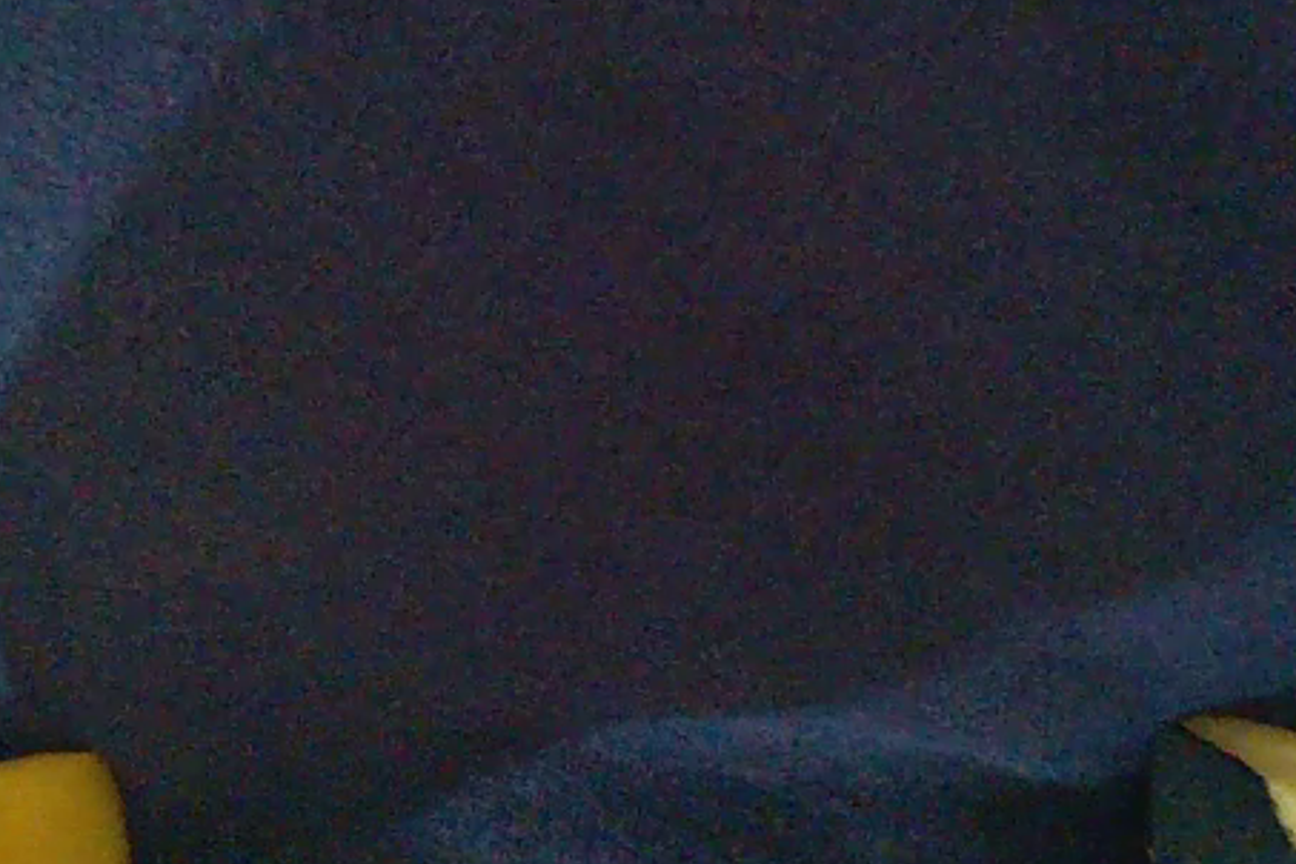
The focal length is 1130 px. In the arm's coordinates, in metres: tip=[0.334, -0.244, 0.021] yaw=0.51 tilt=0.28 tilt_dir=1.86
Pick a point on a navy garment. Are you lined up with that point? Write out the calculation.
Navy garment: at (630, 247)
Where the gripper would land: (629, 778)
Gap right in the picture ≈ 0.001 m
Gap up in the picture ≈ 0.044 m
Picture right, in the arm's axes = (cos(yaw), sin(yaw)) = (cos(0.51), sin(0.51)) = (0.873, 0.488)
Picture up, in the arm's axes = (-sin(yaw), cos(yaw)) = (-0.488, 0.873)
Move = gap right · picture right + gap up · picture up = 0.001 · (0.873, 0.488) + 0.044 · (-0.488, 0.873) = (-0.021, 0.039) m
Goal = tip + move = (0.334, -0.244) + (-0.021, 0.039) = (0.313, -0.205) m
Distance to move = √((-0.021)² + 0.039²) = 0.044 m
Lined up (within 0.02 m)? 0.044 ≥ 0.02, so no
